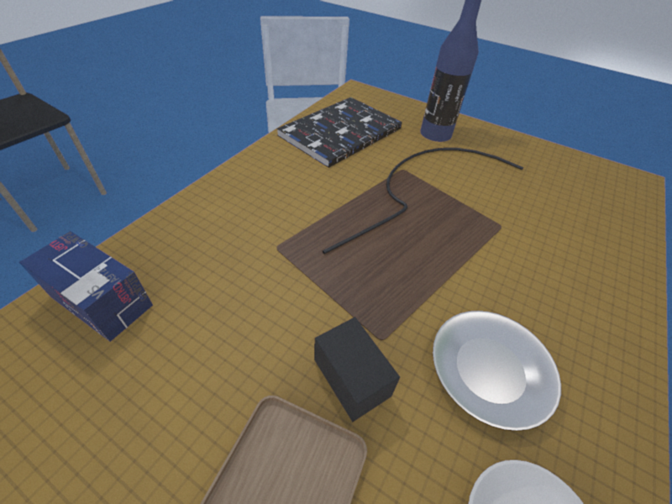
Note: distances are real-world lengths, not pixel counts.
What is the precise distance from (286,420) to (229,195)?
42.3 centimetres

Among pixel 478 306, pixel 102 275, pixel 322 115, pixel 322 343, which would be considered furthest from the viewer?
pixel 322 115

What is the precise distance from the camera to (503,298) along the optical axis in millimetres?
552

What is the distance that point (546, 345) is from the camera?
501mm

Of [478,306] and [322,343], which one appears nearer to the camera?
[322,343]

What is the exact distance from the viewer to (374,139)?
2.686 feet

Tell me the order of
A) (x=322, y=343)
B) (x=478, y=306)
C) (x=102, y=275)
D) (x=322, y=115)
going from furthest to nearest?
(x=322, y=115)
(x=478, y=306)
(x=102, y=275)
(x=322, y=343)

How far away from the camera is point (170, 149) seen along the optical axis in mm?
2410

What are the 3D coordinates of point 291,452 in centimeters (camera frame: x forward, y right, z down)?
(39.4, -4.9, 21.7)

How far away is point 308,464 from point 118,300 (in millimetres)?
301

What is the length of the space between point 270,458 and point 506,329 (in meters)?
0.343

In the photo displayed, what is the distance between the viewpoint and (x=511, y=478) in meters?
0.379

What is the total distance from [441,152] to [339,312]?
19.25 inches

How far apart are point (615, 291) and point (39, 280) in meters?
0.827

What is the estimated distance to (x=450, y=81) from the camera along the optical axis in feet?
2.453

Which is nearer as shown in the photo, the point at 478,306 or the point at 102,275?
the point at 102,275

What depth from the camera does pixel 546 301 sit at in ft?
1.814

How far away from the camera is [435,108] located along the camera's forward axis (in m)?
0.798

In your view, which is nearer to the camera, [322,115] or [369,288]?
[369,288]

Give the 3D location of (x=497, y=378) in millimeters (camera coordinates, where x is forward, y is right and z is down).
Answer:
(462, 205, 161)

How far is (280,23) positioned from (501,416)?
186.2 cm

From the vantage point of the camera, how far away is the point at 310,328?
1.642 feet

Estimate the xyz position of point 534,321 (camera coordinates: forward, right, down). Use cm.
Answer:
(52.7, 28.8, 10.1)
